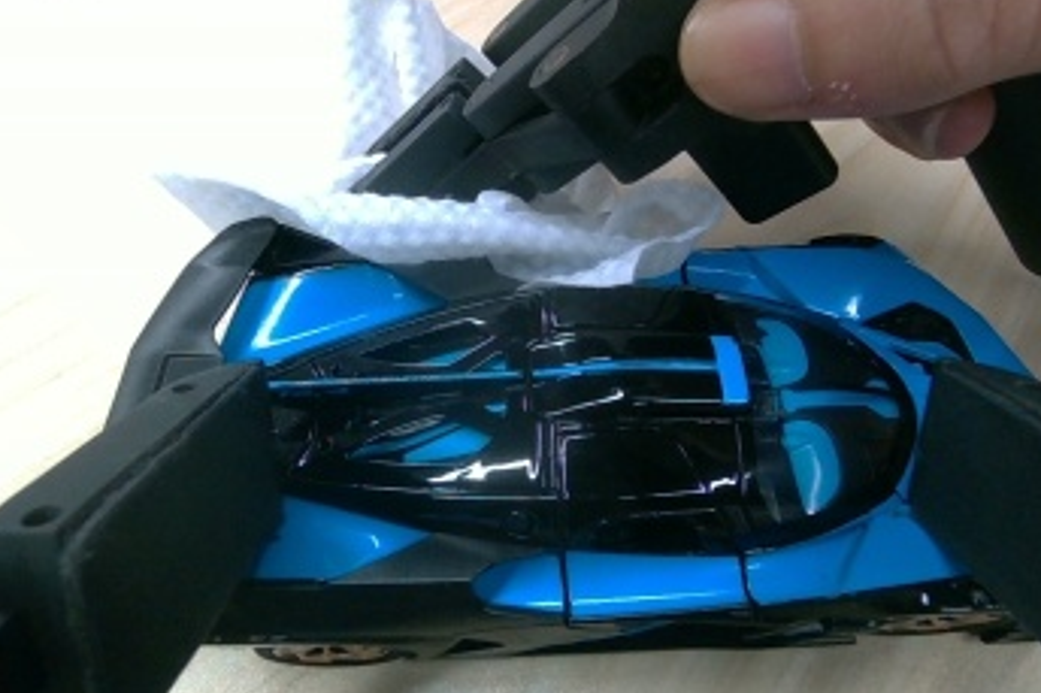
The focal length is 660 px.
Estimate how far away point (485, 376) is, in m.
0.092
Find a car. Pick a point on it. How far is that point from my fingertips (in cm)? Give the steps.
Where the fingertips would meet: pixel (586, 385), depth ≈ 11.4 cm
Car: pixel (594, 470), depth ≈ 8.5 cm
Ahead = object depth − fingertip depth = 8.5 − 11.4 = -2.9 cm
Right of the fingertips ≈ -0.1 cm
Down from the fingertips ≈ 0.9 cm
Distance = √(ahead² + right² + down²) = √((-2.9)² + (-0.1)² + 0.9²) = 3.0 cm
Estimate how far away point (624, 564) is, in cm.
8.7
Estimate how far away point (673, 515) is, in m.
0.083
